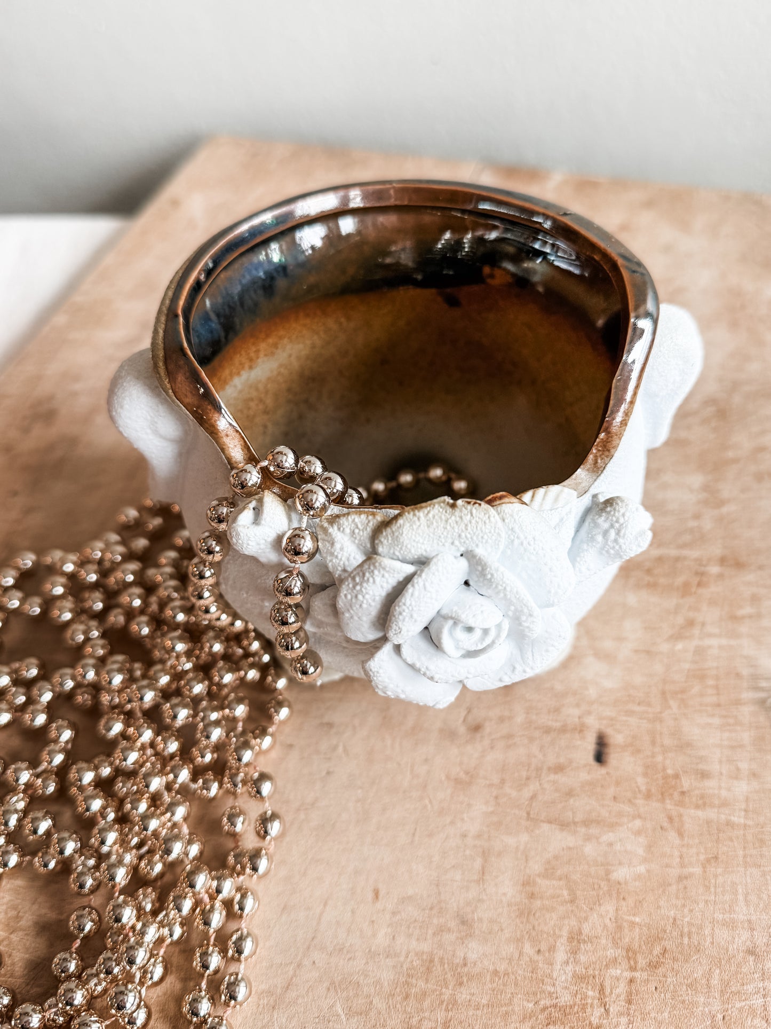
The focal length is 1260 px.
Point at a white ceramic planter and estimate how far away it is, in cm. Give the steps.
Location: (439, 549)
Opposite edges: (151, 491), (649, 540)
Size in the image = sqrt((649 - 151)^2 + (540 - 491)^2) = 500 px
Physical size ≈ 9.9 cm
Distance from the camera = focal length * physical size / size in the image = 1260 * 9.9 / 500 = 24.9 cm
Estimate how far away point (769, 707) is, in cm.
30.8
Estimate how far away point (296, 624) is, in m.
0.261
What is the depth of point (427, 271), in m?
0.324
